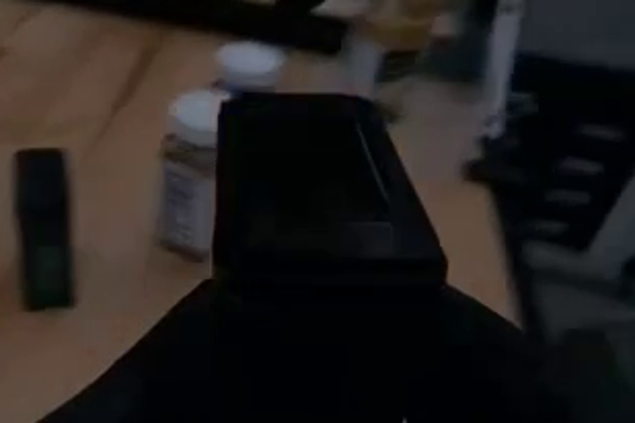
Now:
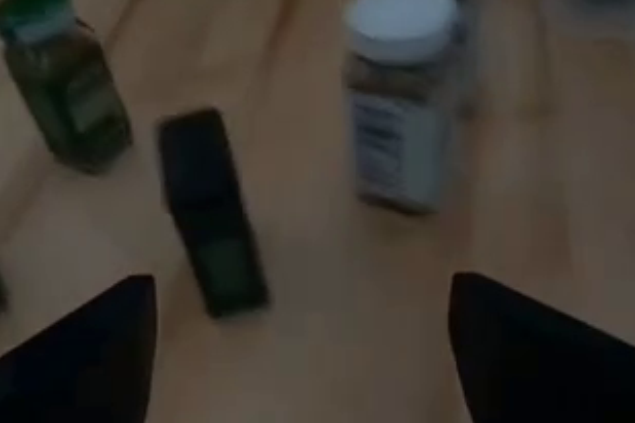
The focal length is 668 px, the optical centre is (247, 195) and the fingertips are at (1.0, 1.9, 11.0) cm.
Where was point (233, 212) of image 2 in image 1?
[62, 231]
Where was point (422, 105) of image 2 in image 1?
[213, 180]
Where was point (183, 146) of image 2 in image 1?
[35, 169]
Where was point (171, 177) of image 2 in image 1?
[22, 190]
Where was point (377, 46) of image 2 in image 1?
[190, 132]
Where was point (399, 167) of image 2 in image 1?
[192, 222]
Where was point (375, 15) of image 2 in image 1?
[193, 110]
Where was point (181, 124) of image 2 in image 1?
[34, 153]
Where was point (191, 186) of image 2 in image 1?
[38, 198]
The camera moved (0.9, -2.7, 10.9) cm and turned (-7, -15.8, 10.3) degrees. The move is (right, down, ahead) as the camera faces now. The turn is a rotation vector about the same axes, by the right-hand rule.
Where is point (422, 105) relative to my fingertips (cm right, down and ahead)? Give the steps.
Match in image 1: (213, 180)
Lens distortion: small
With the camera's turn undone = (213, 180) rotated by (7, 15.8, -10.3) degrees = (390, 86)
Disparity in x = 390 - 422 = -32 px
Pixels from centre = 390 - 247 = 143 px
Depth = (focal length × move right - pixels from centre × move ahead) / disparity = (668 × 0.9 - 143 × 10.9) / (-32) = (601.2 - 1558.7) / (-32) = -957.5 / (-32) = 29.9 cm
Right of the camera = (x - centre x) × depth / focal length = (422 - 247) × 29.9 / 668 = 7.8 cm
Down from the camera = (y - centre y) × depth / focal length = (105 - 195) × 29.9 / 668 = -4.0 cm
Offset = (right, down, depth) - fingertips = (7.8, -4.0, 29.9) - (1.0, 1.9, 11.0) = (6.8, -5.9, 18.9) cm
Would closing now pinch that exact spot? no
